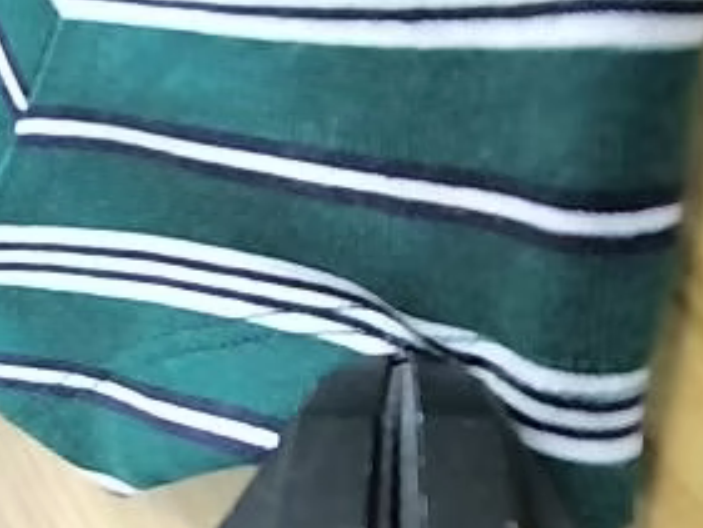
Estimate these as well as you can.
**Question:** how far away is the surface at (x=566, y=258) from the camera in this shot
Round it.
**Answer:** Its depth is about 8 centimetres.

**Question:** Given the surface at (x=576, y=401) and the surface at (x=143, y=424), return the one closer to the camera.
**Answer:** Going with the surface at (x=576, y=401).

**Question:** So how far away from us is the surface at (x=606, y=511) in this picture? Round it.
**Answer:** Looks like 9 centimetres.

